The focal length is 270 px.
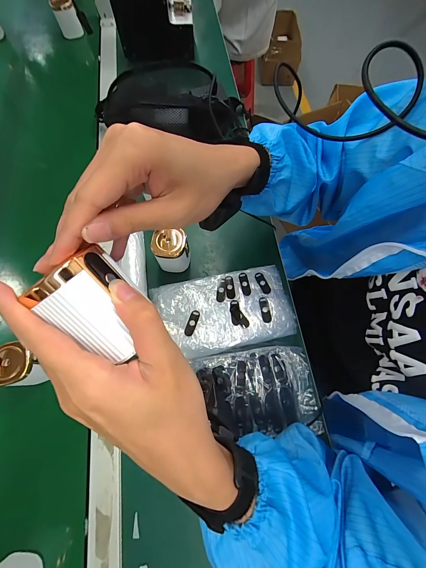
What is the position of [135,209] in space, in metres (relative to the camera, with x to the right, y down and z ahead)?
(-0.053, -0.051, 0.181)

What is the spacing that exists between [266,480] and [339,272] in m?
0.236

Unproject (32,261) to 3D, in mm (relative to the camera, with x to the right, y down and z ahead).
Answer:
(-559, -74, 851)

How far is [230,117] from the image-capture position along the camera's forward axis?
1.769ft

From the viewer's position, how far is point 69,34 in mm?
739

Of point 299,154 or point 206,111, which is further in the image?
point 206,111

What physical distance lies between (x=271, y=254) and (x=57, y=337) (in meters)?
0.402

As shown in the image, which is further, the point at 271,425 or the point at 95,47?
the point at 95,47

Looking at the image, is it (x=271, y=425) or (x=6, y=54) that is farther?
(x=6, y=54)

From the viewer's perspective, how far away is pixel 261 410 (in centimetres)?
40.6

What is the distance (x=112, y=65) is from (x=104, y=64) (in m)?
0.025

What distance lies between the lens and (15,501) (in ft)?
1.824

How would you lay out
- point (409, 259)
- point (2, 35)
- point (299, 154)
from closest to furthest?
point (409, 259)
point (299, 154)
point (2, 35)

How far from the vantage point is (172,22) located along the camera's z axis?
618mm

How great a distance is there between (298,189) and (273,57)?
178.3 cm

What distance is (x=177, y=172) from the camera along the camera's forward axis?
0.177m

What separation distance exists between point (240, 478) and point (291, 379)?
23.0 centimetres

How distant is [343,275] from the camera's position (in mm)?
339

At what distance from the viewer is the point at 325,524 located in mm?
243

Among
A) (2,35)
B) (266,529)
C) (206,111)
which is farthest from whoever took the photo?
(2,35)

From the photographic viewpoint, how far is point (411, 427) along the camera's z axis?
0.745 feet

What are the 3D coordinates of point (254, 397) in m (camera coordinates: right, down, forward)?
(0.063, 0.167, 0.409)

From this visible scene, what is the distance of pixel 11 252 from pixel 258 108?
1582mm
